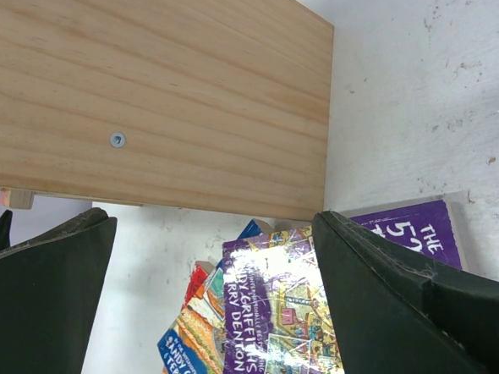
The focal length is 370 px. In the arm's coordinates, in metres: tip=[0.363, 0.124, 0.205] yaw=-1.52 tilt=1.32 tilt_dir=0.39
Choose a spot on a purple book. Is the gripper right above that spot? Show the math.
Purple book: pixel (417, 225)
Going straight down, the gripper lands at: (415, 238)
Error right in the image: about 0.002 m
Error up in the image: about 0.009 m
Image right, in the arm's axes = (cos(yaw), sin(yaw)) = (cos(-1.52), sin(-1.52)) = (0.051, -0.999)
Image up, in the arm's axes = (-sin(yaw), cos(yaw)) = (0.999, 0.051)
Move = error right * image right + error up * image up = 0.002 * (0.051, -0.999) + 0.009 * (0.999, 0.051) = (0.009, -0.002) m
Target = tip + move = (0.363, 0.124) + (0.009, -0.002) = (0.372, 0.122) m
Distance to move = sqrt(0.009^2 + (-0.002)^2) = 0.009 m
Lined up (within 0.02 m)? 0.009 < 0.02, so yes
